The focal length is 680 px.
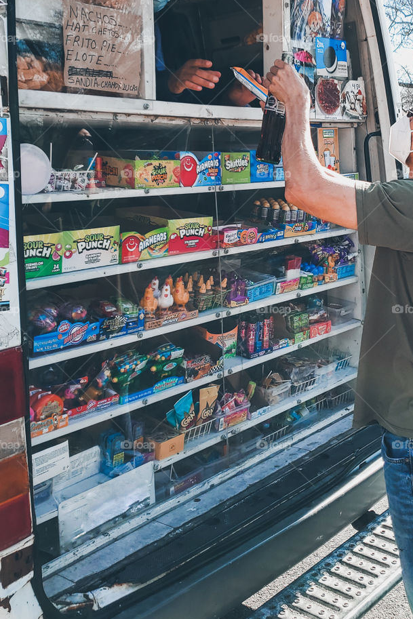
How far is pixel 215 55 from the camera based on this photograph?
156 inches

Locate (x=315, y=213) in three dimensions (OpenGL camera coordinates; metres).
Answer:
(0.35, 0.31, -2.16)

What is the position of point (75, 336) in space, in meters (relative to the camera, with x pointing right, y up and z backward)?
(-0.49, -0.10, -2.57)

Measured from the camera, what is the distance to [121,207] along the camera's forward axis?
3.22 meters

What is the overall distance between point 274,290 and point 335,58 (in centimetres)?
124

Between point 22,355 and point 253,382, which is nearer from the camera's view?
point 22,355

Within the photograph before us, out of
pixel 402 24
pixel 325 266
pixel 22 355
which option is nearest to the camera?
pixel 22 355

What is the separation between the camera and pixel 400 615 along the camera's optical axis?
11.0ft

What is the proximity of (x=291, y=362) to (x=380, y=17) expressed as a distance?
6.28 feet

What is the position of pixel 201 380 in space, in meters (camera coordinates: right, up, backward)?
(-0.02, -0.32, -3.12)

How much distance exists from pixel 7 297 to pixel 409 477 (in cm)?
140

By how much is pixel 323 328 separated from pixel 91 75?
76.8 inches

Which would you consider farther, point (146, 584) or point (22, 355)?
point (146, 584)

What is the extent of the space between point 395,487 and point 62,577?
1147mm

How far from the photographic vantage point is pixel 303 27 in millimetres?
3282

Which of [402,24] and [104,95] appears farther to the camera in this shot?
[402,24]

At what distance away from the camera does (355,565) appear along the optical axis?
2.78 meters

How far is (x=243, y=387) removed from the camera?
141 inches

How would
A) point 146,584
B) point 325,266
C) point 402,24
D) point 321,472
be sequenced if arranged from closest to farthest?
point 146,584 → point 321,472 → point 325,266 → point 402,24

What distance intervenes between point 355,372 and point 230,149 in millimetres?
1461

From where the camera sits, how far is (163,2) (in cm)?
310

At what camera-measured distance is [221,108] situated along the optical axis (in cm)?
288

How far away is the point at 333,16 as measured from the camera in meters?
3.47
